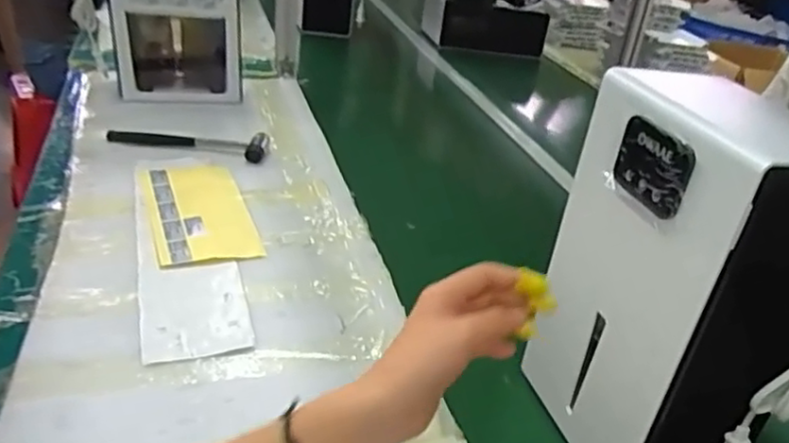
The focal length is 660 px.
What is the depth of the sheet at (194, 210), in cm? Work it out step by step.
Opposite edges: (138, 173), (264, 255)
Physical span across the view ~ 20.8 cm
Span in the image = sqrt((264 - 138)**2 + (255 - 173)**2) = 150 px
Depth = focal length * physical span / span in the image = 660 * 20.8 / 150 = 91.5 cm
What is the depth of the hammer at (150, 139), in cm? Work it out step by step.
Opposite edges: (108, 141), (269, 145)
Physical span across the view ~ 26.5 cm
Span in the image = sqrt((269 - 108)**2 + (145 - 141)**2) = 161 px
Depth = focal length * physical span / span in the image = 660 * 26.5 / 161 = 108.6 cm
